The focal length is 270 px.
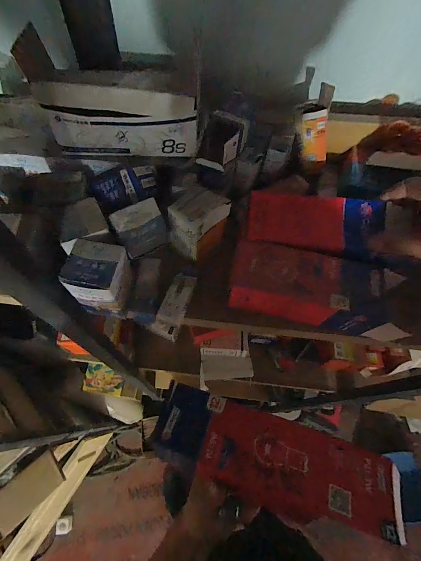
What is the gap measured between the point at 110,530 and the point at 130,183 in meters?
1.53

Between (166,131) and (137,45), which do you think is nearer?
(166,131)

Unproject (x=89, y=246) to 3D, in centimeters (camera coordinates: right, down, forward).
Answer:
(-11.4, -3.1, 24.8)

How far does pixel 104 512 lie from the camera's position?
113.6cm

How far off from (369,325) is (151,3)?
42.1 centimetres

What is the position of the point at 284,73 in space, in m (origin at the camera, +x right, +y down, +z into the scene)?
(0.091, -0.263, 0.373)

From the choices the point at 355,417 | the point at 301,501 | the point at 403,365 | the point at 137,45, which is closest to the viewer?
the point at 301,501

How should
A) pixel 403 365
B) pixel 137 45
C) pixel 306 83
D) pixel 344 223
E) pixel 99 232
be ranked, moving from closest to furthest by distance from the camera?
pixel 99 232, pixel 344 223, pixel 137 45, pixel 306 83, pixel 403 365

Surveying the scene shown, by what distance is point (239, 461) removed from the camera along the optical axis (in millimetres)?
214

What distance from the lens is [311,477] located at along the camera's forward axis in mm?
212

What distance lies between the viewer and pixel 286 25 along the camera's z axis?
34.5 cm

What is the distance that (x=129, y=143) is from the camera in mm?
288

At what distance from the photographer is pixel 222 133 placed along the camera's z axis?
0.969ft

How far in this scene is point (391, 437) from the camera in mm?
1297

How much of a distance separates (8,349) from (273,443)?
78.4 cm

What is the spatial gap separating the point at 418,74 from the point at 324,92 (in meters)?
0.16

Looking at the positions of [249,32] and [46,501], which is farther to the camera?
[46,501]

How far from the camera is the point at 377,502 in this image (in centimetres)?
20.6

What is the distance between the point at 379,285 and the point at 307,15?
316 mm

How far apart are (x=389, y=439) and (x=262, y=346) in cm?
113.8

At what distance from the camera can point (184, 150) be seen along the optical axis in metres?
0.30

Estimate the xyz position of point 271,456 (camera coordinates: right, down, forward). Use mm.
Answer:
(49, 146, 219)

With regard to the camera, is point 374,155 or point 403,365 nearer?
point 374,155
